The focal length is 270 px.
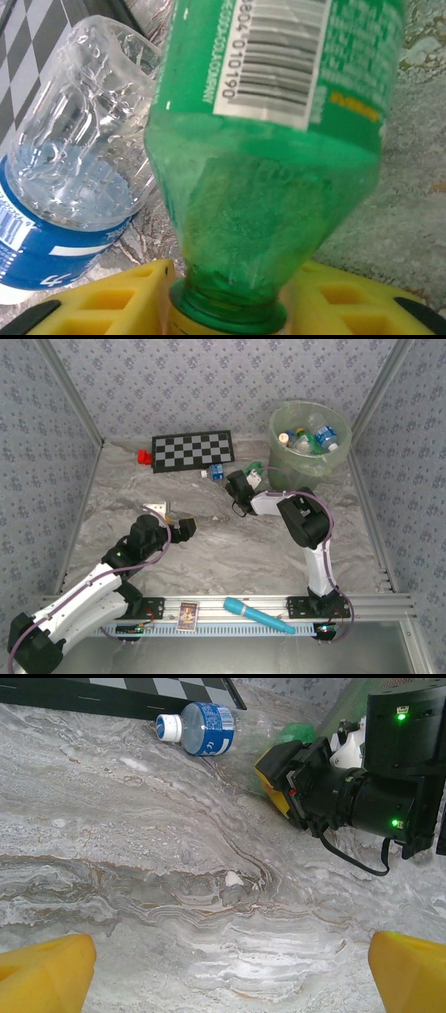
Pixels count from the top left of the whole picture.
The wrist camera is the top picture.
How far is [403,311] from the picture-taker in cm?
5.7

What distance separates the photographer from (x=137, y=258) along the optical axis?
14.7 centimetres

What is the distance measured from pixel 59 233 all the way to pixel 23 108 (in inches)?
4.49

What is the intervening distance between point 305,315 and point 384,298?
19 mm

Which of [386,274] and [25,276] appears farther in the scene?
[25,276]

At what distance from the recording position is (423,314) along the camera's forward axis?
0.185 feet

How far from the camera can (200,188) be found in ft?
0.20

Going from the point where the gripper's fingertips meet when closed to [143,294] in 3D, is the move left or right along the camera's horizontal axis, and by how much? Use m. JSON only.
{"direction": "left", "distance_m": 0.021}

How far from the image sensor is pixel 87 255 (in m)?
0.12

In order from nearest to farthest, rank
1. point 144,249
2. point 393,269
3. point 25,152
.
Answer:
point 393,269, point 25,152, point 144,249

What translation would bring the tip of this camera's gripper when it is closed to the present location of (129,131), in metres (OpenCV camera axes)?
(-0.036, -0.049, 0.009)

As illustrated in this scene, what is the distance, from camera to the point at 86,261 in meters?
0.12

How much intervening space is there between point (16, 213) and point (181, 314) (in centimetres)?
7.9

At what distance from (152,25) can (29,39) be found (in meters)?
0.10

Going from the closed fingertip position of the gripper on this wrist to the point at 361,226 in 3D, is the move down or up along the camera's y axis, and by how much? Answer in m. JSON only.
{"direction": "up", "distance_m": 0.017}

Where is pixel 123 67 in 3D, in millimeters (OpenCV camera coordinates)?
(-35, -34, 93)

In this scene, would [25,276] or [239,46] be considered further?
[25,276]

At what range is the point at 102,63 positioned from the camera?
9.3 cm

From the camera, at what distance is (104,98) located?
95mm

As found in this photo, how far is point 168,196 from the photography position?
0.07 metres

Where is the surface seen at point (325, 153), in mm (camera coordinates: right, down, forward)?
(21, -3, 57)

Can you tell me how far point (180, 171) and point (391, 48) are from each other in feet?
0.19

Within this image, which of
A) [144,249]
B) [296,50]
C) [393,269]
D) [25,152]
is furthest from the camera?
[144,249]

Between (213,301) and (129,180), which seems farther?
(129,180)

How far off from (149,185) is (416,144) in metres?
0.11

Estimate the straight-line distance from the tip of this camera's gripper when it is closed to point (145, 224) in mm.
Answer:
70

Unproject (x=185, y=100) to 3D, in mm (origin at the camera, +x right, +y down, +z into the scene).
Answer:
(-9, -15, 60)
